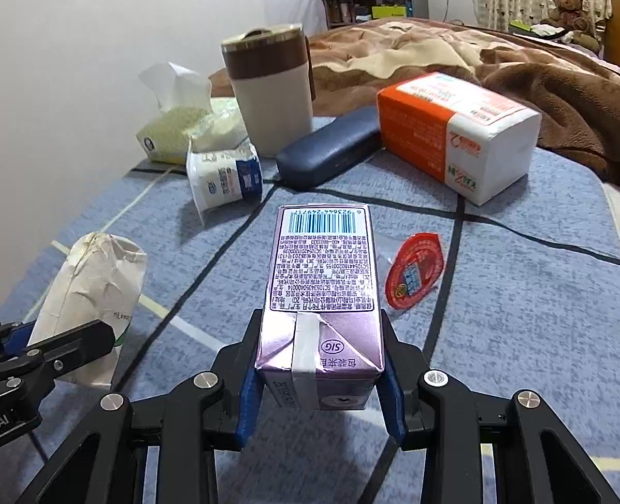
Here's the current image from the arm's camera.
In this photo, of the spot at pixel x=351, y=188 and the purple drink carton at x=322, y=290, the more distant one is the spot at pixel x=351, y=188.
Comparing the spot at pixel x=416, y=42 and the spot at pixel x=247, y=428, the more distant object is the spot at pixel x=416, y=42.
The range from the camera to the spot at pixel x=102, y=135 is 1.010 meters.
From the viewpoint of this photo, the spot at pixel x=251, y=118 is 0.305 meters away.
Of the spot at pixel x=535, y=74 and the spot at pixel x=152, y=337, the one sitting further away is the spot at pixel x=535, y=74.
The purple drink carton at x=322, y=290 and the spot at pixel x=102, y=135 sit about 1.320 meters from each other.
